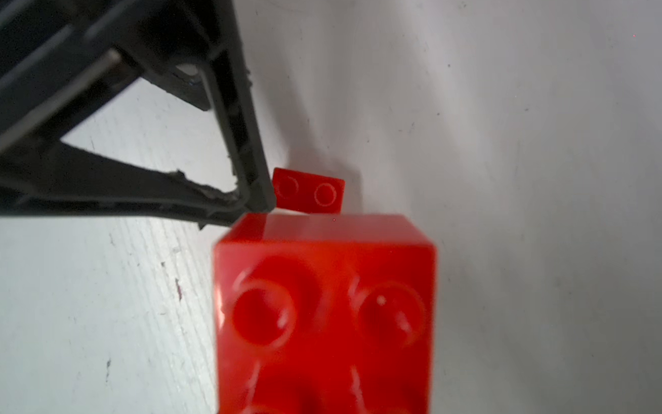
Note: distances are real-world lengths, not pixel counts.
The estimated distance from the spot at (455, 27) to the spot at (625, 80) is 3.4 in.
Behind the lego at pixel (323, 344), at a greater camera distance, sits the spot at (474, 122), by 4.2 in.
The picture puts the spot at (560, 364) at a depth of 6.6 in.
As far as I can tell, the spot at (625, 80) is 6.8 in from the camera.
